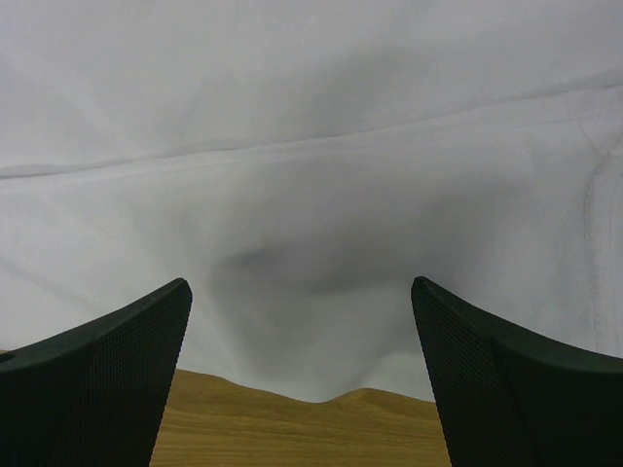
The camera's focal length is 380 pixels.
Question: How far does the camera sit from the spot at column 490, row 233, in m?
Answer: 0.147 m

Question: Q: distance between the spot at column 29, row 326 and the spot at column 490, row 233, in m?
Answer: 0.264 m

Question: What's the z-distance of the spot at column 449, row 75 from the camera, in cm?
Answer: 13.3 cm

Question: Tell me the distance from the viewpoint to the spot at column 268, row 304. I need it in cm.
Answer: 18.3 cm

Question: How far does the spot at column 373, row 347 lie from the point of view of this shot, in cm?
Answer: 17.7 cm

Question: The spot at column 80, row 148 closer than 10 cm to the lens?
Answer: no

